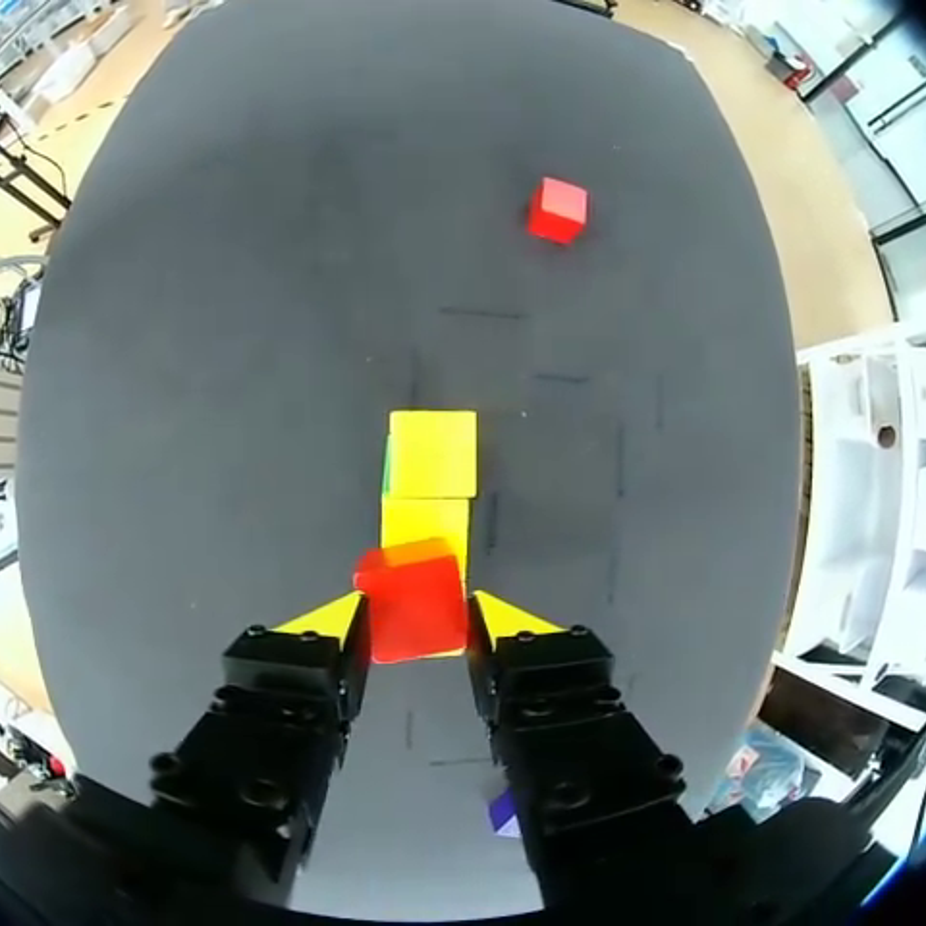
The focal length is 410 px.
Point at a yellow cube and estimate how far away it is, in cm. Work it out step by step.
Location: (431, 448)
Endpoints: (388, 455), (475, 455)
Apparent size = 475 - 388 = 87 px
Actual size ≈ 3.0 cm
Depth = focal length × actual size / apparent size = 410 × 3.0 / 87 = 14.1 cm
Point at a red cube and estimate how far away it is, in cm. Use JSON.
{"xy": [560, 203], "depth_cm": 21.0}
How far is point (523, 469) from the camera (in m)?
0.23
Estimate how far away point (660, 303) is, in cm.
24.2
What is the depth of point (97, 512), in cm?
21.3
